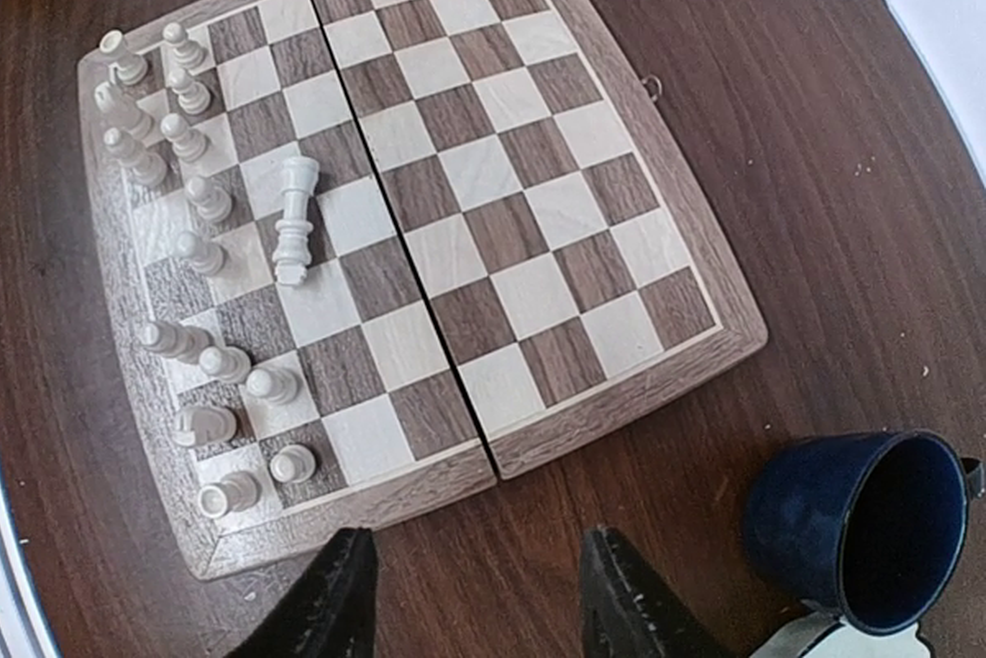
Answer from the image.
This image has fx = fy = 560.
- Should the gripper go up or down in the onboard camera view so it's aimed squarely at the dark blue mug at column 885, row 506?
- Down.
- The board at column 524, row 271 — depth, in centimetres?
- Around 23.9 centimeters.
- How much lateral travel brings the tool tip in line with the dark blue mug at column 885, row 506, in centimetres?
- Right: 20.9 centimeters.
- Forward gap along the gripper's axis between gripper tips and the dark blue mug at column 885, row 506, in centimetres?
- Around 8.0 centimeters.
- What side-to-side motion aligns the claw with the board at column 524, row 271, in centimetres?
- Right: 2.1 centimeters.
